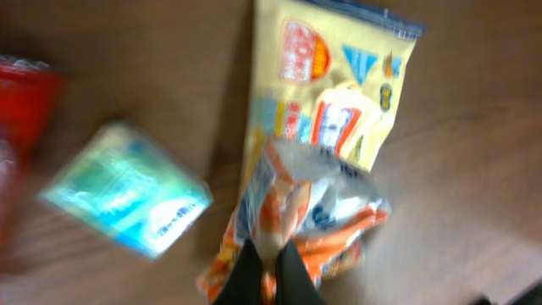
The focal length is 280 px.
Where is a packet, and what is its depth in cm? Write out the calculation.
Pixel: (123, 189)
Edge pixels: (78, 155), (179, 235)
Size in pixels = sqrt((179 - 78)**2 + (235 - 155)**2) = 129 px
Real size ~ 7.6 cm
Distance from the camera = focal length * real size / size in pixels = 280 * 7.6 / 129 = 16.5 cm
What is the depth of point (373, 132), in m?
0.220
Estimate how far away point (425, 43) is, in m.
0.260
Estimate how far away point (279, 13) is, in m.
0.177
